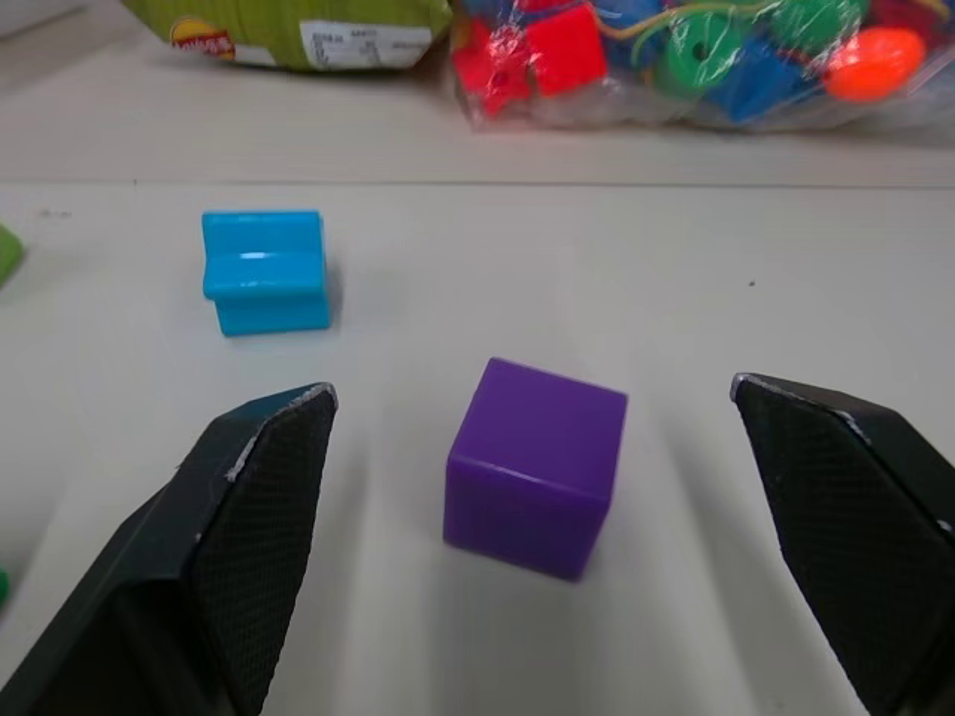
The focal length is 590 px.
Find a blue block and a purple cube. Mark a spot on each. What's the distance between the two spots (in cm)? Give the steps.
Blue block: pixel (266, 272), depth: about 15.1 cm
Purple cube: pixel (536, 467), depth: about 10.1 cm
Gap in the image plane: about 7.7 cm
Depth gap = 15.1 - 10.1 = 5.0 cm
Straight-line distance = sqrt(gap in the image plane^2 + depth gap^2) = sqrt(7.7^2 + 5.0^2) = 9.2 cm
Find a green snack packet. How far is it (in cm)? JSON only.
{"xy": [285, 27], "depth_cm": 27.9}
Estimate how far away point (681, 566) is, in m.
0.114
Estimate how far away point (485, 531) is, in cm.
11.0
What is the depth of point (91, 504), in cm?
11.6
